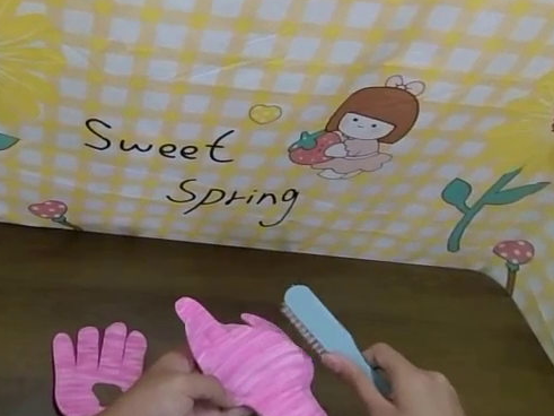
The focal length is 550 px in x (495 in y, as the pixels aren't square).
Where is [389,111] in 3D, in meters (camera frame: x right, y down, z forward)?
(0.112, -0.110, 0.594)

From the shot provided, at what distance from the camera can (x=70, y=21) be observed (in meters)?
0.416

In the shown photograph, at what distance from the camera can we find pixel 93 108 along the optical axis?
50.2 centimetres

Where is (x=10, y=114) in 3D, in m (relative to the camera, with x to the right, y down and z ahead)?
(-0.262, -0.100, 0.501)

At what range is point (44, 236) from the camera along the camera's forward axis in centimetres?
69.3

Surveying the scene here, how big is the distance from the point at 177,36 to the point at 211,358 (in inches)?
11.78

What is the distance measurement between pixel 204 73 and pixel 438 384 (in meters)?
0.334

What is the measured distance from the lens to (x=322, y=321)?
529 millimetres

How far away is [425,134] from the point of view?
2.061ft

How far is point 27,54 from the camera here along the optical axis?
44.3 centimetres

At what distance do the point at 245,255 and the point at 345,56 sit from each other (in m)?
0.379

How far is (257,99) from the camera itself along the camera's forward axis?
1.721 feet

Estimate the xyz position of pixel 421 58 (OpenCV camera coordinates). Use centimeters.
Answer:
(13.2, -15.4, 54.0)

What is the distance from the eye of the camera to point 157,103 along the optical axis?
0.507 m

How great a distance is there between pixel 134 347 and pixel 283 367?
0.197 m

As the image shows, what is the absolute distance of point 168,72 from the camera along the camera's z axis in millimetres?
475
